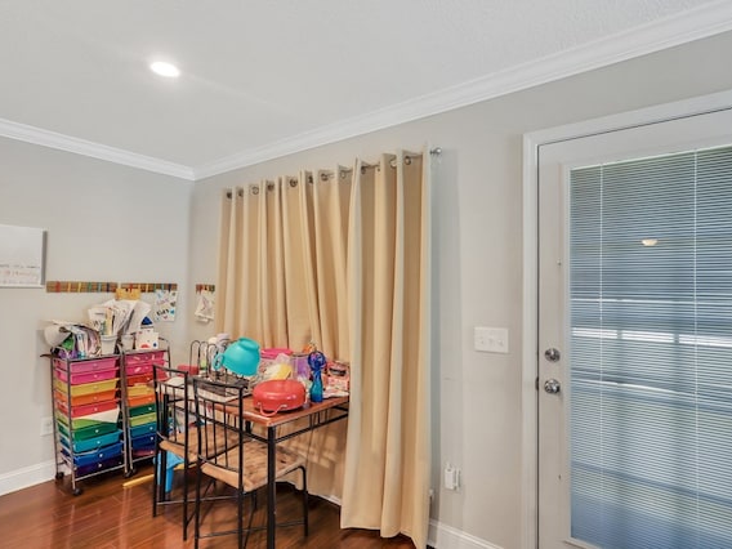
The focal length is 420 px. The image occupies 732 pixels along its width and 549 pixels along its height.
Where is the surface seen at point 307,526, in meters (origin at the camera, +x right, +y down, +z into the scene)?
(-0.33, 1.42, 2.34)

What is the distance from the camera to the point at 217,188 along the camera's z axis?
3.56 m

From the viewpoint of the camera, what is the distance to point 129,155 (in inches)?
128

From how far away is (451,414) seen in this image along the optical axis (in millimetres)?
2199

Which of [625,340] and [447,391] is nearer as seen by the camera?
[625,340]

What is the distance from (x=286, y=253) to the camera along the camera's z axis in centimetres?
284

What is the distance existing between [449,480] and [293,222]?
72.4 inches

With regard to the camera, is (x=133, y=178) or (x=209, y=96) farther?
(x=133, y=178)

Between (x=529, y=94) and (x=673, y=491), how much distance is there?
70.7 inches

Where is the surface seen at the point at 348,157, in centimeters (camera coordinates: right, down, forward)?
(-11, -75, 269)

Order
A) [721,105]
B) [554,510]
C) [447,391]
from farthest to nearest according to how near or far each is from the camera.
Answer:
[447,391], [554,510], [721,105]

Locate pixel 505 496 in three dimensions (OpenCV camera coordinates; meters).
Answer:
(0.67, 1.07, 2.02)

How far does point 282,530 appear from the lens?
2.35 metres

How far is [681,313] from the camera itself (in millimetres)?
1639

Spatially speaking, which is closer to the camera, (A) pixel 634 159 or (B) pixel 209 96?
(A) pixel 634 159

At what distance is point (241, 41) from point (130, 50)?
51 cm

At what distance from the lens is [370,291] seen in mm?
2475

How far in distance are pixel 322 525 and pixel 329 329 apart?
1.13 meters

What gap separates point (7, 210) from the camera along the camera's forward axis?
270cm

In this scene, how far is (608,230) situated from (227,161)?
2.81 meters

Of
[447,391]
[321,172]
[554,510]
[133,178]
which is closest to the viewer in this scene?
[554,510]

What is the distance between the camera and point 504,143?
2076 millimetres

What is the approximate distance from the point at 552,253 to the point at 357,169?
1.18m
